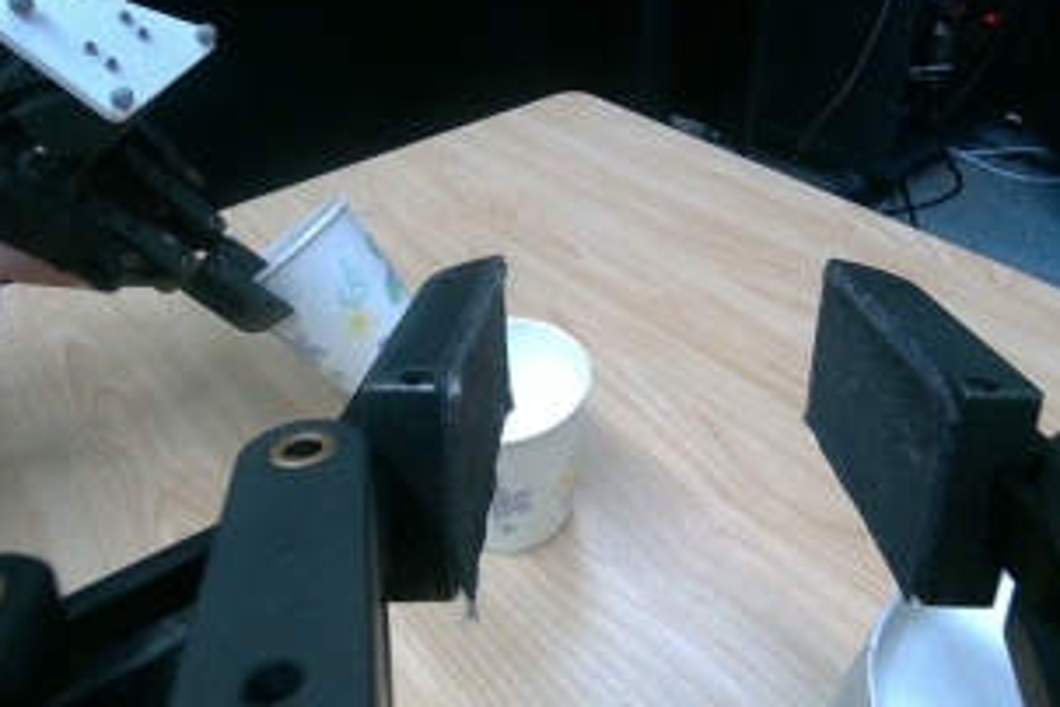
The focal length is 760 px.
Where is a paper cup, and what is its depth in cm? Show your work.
Location: (327, 274)
Edges: (284, 341), (385, 260)
Apparent size = sqrt((385 - 284)^2 + (341 - 260)^2) = 129 px
Actual size: about 5.7 cm
Depth = focal length * actual size / apparent size = 760 * 5.7 / 129 = 33.6 cm
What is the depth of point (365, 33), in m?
1.165
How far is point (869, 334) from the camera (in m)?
0.086
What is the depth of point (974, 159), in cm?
194.0
